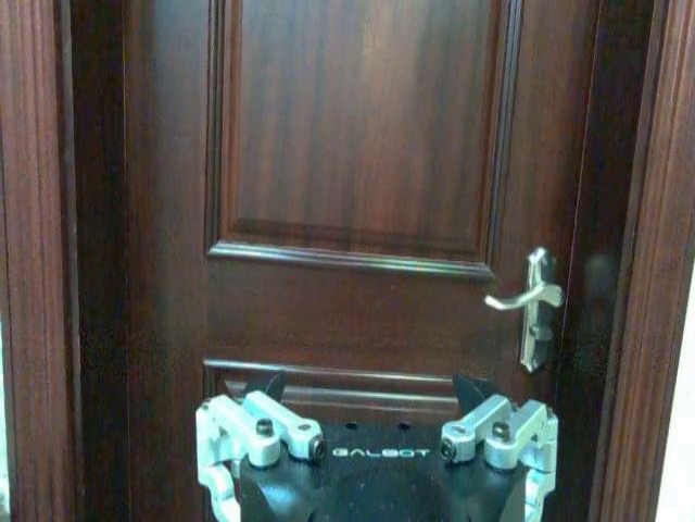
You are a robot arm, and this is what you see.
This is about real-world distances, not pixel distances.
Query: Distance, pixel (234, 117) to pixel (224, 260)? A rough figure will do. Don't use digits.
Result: Fifteen centimetres
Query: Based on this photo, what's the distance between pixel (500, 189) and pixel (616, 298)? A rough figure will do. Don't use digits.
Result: Eighteen centimetres
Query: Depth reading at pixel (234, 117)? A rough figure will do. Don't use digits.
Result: Fifty centimetres
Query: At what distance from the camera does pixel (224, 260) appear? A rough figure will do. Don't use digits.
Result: Fifty-one centimetres
